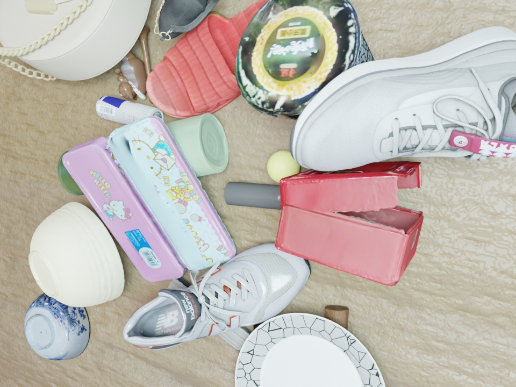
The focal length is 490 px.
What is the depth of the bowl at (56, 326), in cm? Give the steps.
Edge pixels: (45, 294), (45, 358)
True span across the line of sight: about 9.7 cm
Apparent span = 358 - 294 = 64 px
Depth = focal length * true span / apparent span = 490 * 9.7 / 64 = 74.3 cm
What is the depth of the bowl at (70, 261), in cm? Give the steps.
Edge pixels: (76, 202), (76, 306)
True span across the line of sight: about 14.2 cm
Apparent span = 306 - 202 = 104 px
Depth = focal length * true span / apparent span = 490 * 14.2 / 104 = 66.9 cm
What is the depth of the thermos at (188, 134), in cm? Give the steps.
Edge pixels: (57, 177), (227, 139)
True span across the line of sight: about 22.9 cm
Apparent span = sqrt((227 - 57)^2 + (177 - 139)^2) = 174 px
Depth = focal length * true span / apparent span = 490 * 22.9 / 174 = 64.5 cm
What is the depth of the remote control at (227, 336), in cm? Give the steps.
Edge pixels: (170, 282), (244, 342)
True span across the line of sight: about 12.7 cm
Apparent span = sqrt((244 - 170)^2 + (342 - 282)^2) = 95 px
Depth = focal length * true span / apparent span = 490 * 12.7 / 95 = 65.5 cm
